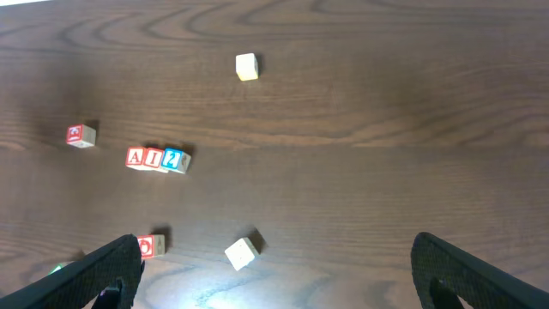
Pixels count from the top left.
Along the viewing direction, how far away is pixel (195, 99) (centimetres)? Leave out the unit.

47.9

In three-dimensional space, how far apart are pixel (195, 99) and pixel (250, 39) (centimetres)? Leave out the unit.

14.7

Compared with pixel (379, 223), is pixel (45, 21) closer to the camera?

no

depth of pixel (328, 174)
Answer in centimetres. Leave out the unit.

40.4

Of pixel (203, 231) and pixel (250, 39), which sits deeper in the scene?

pixel (250, 39)

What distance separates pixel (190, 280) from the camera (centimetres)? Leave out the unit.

39.9

